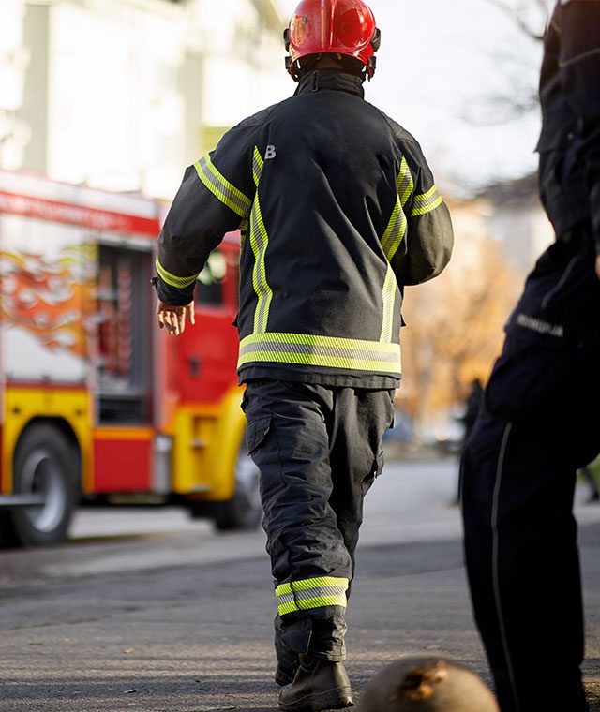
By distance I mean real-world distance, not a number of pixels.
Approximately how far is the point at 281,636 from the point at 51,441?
26.8 ft

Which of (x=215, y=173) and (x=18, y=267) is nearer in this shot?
(x=215, y=173)

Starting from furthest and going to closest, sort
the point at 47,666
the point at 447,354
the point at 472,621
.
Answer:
the point at 447,354
the point at 472,621
the point at 47,666

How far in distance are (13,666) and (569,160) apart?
265cm

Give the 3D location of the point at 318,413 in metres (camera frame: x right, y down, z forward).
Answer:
(0.05, 0.16, 4.03)

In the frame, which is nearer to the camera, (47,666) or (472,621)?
(47,666)

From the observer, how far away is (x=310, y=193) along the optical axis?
13.3 feet

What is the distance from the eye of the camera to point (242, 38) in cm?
4212

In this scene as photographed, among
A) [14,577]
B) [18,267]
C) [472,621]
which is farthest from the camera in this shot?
[18,267]

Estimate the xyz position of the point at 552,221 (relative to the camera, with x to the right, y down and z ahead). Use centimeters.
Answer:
(50, -27, 298)

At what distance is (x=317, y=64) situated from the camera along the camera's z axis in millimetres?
4320

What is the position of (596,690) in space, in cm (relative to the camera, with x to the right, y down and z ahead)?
(80, 90, 404)

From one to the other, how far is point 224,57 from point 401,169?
1472 inches

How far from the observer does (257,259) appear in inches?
162

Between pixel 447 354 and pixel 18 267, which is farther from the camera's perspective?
pixel 447 354

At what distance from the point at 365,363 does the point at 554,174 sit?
4.14ft

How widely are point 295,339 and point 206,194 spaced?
48 centimetres

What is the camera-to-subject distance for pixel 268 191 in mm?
4074

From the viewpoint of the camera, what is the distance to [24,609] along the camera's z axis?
6824 mm

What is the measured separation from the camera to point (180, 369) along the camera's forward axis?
1319cm

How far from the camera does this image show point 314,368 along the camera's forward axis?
4.02 meters

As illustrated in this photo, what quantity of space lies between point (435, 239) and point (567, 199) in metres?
1.39

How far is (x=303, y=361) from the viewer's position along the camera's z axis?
4012 mm
